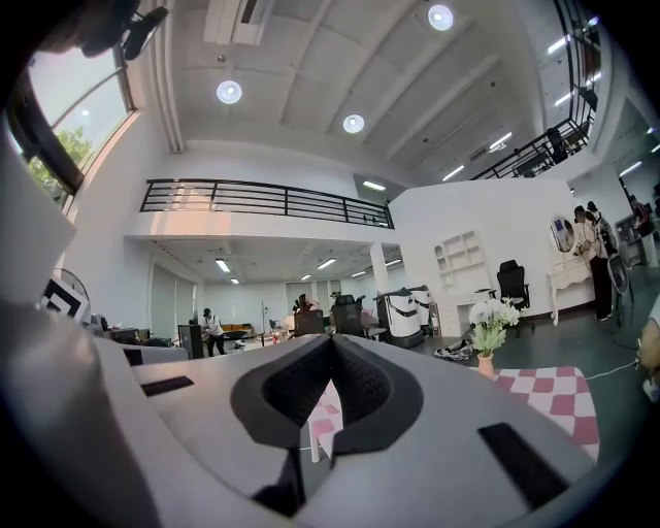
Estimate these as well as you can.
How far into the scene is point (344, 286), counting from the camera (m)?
In camera coordinates, point (344, 286) has a depth of 7.98 m.

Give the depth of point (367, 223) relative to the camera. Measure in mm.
Seen from the camera, point (367, 223) lies at a depth of 4440 mm.

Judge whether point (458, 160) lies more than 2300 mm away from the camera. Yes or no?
yes

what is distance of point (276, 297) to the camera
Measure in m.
The z-distance from the camera to point (276, 297) is 6.89 m.

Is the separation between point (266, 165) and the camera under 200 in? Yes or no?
yes

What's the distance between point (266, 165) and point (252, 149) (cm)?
Measured point to point, point (266, 165) and point (252, 149) are 70 cm apart.

